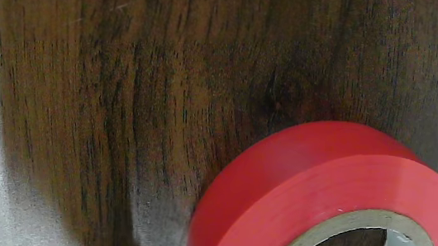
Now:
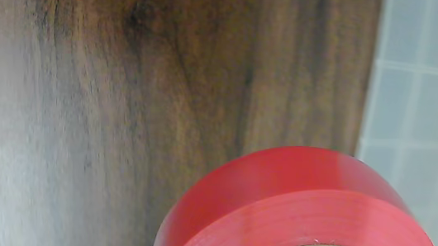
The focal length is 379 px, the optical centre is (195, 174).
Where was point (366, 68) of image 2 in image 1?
out of view
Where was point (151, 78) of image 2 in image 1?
hidden
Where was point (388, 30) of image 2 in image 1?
out of view
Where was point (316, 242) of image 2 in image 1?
moved
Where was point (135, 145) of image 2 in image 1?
out of view
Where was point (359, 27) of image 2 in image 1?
out of view
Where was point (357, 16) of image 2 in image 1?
out of view
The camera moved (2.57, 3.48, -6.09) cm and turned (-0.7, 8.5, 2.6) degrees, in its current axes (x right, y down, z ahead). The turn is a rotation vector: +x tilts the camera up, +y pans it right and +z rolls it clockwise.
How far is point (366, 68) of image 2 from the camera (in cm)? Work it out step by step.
In image 1: out of view, so can't triangulate
Estimated depth ≈ 17.4 cm
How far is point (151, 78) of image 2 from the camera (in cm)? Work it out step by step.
In image 1: hidden, so can't triangulate
Estimated depth ≈ 14.8 cm
